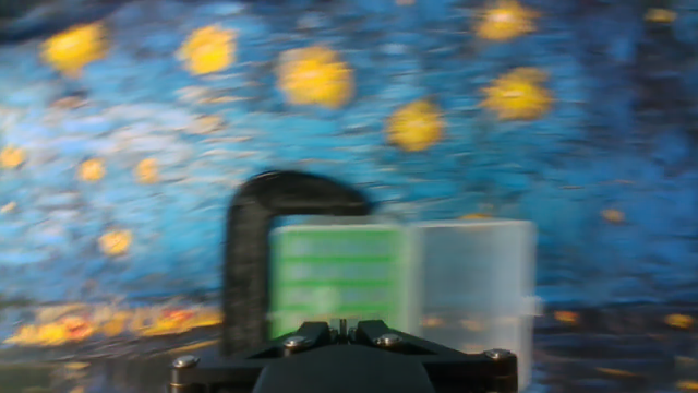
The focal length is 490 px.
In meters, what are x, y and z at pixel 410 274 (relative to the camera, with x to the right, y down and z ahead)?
(0.040, 0.056, 0.335)

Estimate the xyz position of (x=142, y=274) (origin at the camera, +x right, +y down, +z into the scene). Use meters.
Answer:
(-0.203, 0.080, 0.479)

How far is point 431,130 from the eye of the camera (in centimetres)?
46.2

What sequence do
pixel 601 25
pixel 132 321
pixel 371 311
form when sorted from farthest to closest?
pixel 132 321, pixel 601 25, pixel 371 311

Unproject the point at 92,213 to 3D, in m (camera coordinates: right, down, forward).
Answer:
(-0.251, 0.021, 0.479)

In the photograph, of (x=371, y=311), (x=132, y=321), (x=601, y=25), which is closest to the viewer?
(x=371, y=311)

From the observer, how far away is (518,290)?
462 mm

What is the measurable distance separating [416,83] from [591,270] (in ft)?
0.786

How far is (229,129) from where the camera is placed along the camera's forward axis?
0.469 meters

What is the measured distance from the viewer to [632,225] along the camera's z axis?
18.09 inches

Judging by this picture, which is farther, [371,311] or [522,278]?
[522,278]

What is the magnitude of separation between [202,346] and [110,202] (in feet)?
0.541

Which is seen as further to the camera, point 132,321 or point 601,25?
point 132,321

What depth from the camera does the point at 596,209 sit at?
46.0 cm

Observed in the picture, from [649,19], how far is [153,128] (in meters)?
0.471

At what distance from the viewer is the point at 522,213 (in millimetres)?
462

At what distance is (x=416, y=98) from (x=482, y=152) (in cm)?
8.0

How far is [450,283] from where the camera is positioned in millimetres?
466

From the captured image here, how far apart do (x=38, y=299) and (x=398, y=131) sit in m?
0.387

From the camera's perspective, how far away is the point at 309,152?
46.7 cm

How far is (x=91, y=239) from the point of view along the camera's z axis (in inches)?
18.89

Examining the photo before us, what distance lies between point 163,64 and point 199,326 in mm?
253

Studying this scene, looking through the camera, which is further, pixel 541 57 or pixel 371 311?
pixel 541 57
